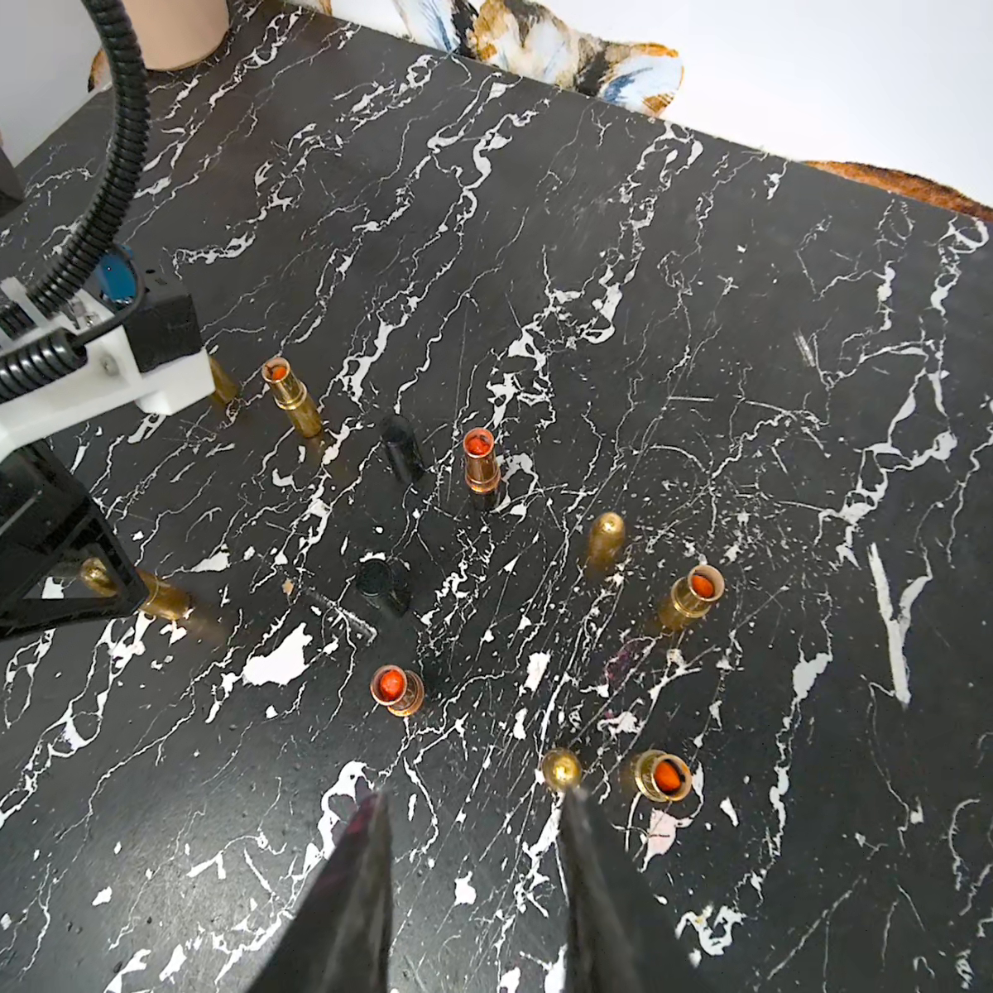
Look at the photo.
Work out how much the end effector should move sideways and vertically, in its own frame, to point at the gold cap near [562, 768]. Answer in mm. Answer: Right: 36mm and down: 123mm.
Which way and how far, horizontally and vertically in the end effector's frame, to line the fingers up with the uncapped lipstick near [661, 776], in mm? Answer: Right: 74mm and down: 109mm.
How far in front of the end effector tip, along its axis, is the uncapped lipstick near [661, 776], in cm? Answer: 9.6cm.
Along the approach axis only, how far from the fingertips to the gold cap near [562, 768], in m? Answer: 0.111m.
